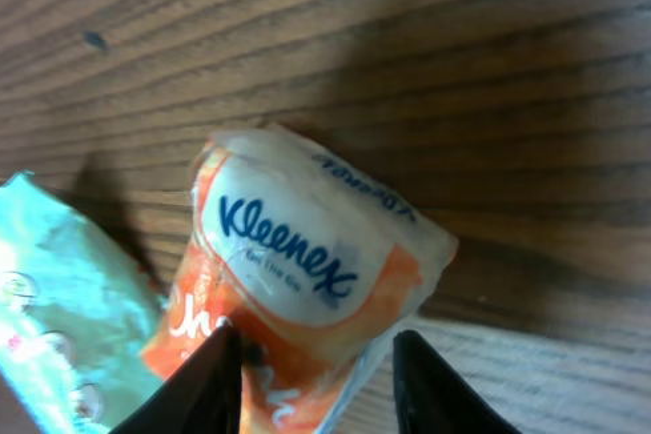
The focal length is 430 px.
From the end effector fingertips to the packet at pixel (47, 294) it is 3.1 inches.
